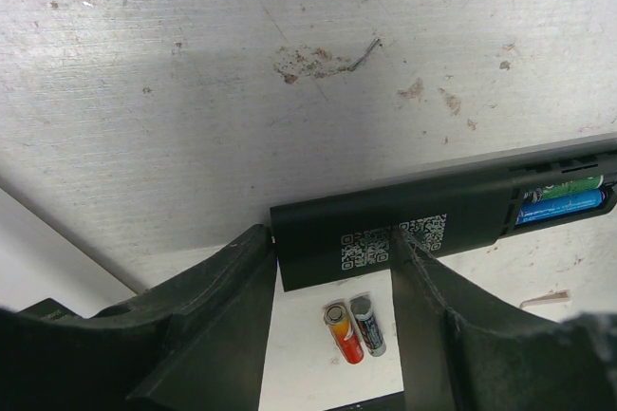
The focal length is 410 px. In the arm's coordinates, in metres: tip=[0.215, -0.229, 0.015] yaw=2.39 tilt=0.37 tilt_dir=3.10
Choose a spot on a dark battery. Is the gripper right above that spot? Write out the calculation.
Dark battery: at (360, 304)
Going straight down, the gripper lands at: (331, 234)
Error right in the image ≈ 0.014 m
Error up in the image ≈ -0.055 m
Image right, in the arm's axes = (cos(yaw), sin(yaw)) = (cos(2.39), sin(2.39)) = (-0.731, 0.683)
Image up, in the arm's axes = (-sin(yaw), cos(yaw)) = (-0.683, -0.731)
Move = error right × image right + error up × image up = 0.014 × (-0.731, 0.683) + (-0.055) × (-0.683, -0.731) = (0.027, 0.050) m
Target = tip + move = (0.215, -0.229) + (0.027, 0.050) = (0.242, -0.179) m
Length of the move = √(0.027² + 0.050²) = 0.057 m
Lined up (within 0.02 m)? 0.057 ≥ 0.02, so no
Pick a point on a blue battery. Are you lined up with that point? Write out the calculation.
Blue battery: at (580, 201)
Going straight down, the gripper lands at: (331, 234)
Error right in the image ≈ 0.109 m
Error up in the image ≈ -0.007 m, ignoring height (the point only appears above the landing spot because of the viewpoint)
Image right, in the arm's axes = (cos(yaw), sin(yaw)) = (cos(2.39), sin(2.39)) = (-0.731, 0.683)
Image up, in the arm's axes = (-sin(yaw), cos(yaw)) = (-0.683, -0.731)
Move = error right × image right + error up × image up = 0.109 × (-0.731, 0.683) + (-0.007) × (-0.683, -0.731) = (-0.075, 0.080) m
Target = tip + move = (0.215, -0.229) + (-0.075, 0.080) = (0.140, -0.149) m
Length of the move = √((-0.075)² + 0.080²) = 0.110 m
Lined up (within 0.02 m)? 0.110 ≥ 0.02, so no
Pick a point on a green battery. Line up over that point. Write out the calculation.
Green battery: at (550, 192)
Going straight down, the gripper lands at: (331, 234)
Error right in the image ≈ 0.090 m
Error up in the image ≈ 0.003 m
Image right, in the arm's axes = (cos(yaw), sin(yaw)) = (cos(2.39), sin(2.39)) = (-0.731, 0.683)
Image up, in the arm's axes = (-sin(yaw), cos(yaw)) = (-0.683, -0.731)
Move = error right × image right + error up × image up = 0.090 × (-0.731, 0.683) + 0.003 × (-0.683, -0.731) = (-0.068, 0.059) m
Target = tip + move = (0.215, -0.229) + (-0.068, 0.059) = (0.147, -0.170) m
Length of the move = √((-0.068)² + 0.059²) = 0.090 m
Lined up to begin with (within 0.02 m)? 0.090 ≥ 0.02, so no
